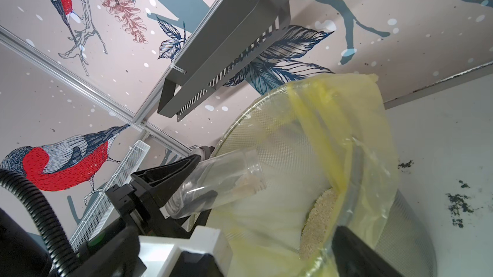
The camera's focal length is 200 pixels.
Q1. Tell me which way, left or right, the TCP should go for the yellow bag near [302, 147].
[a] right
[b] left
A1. a

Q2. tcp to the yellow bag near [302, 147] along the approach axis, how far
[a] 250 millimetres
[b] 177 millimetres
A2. a

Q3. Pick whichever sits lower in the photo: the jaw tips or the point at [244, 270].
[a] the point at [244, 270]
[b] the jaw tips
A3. a

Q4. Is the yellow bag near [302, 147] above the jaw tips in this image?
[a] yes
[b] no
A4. a

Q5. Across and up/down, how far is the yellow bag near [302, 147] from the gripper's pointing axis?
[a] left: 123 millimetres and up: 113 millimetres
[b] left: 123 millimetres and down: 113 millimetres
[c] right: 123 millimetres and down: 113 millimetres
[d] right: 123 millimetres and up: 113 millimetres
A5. c

